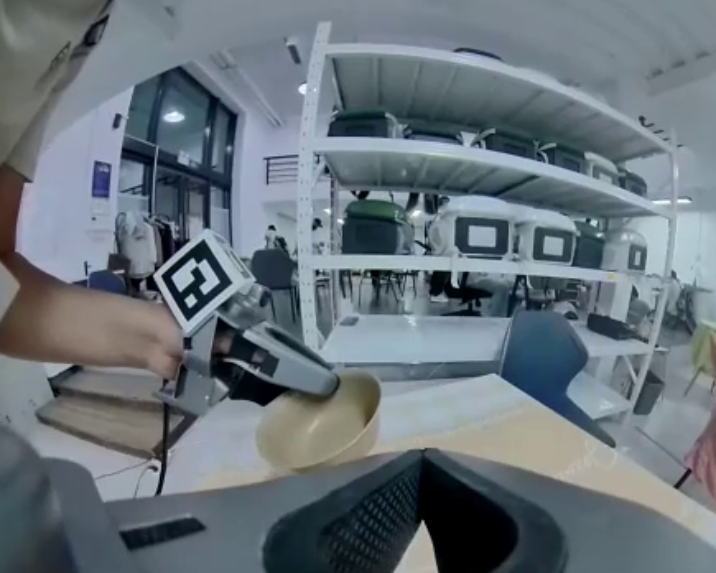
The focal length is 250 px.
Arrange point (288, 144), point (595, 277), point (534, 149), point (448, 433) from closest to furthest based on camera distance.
1. point (448, 433)
2. point (595, 277)
3. point (534, 149)
4. point (288, 144)

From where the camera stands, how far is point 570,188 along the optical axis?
2.953ft

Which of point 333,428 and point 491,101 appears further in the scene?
point 491,101

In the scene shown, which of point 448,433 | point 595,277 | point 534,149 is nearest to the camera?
point 448,433

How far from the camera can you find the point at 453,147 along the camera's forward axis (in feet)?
2.72

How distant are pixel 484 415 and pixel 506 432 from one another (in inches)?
2.17

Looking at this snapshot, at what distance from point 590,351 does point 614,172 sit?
1066 mm

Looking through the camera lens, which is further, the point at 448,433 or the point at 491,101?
the point at 491,101

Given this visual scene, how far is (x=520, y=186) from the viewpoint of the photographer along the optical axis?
3.516ft

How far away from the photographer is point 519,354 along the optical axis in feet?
2.70

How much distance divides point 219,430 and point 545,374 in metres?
1.13

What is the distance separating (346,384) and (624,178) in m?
1.80

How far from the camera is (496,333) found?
1167mm

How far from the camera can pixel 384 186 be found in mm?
1424

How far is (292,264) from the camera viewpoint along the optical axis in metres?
2.60

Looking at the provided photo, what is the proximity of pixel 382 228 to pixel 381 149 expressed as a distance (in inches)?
12.49

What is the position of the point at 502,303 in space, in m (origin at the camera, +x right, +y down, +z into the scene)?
(1.304, 0.128, 1.992)

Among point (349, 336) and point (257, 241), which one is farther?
point (257, 241)

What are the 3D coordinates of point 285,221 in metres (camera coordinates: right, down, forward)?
(-2.063, -1.837, 7.214)

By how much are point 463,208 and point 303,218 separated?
1.952ft

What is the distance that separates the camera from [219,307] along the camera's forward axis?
20.8 cm

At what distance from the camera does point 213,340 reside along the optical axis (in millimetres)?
201

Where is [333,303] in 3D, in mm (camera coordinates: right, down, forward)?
(-145, 98, 1473)
